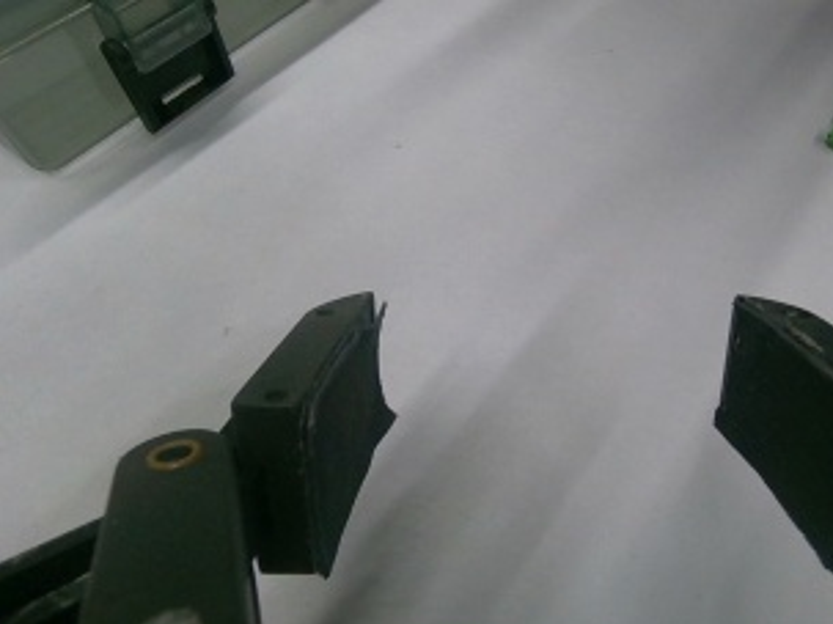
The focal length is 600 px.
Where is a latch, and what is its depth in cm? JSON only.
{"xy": [163, 48], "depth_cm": 13.5}
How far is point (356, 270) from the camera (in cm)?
14.2
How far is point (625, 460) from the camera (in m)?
0.130
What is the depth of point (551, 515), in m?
0.123
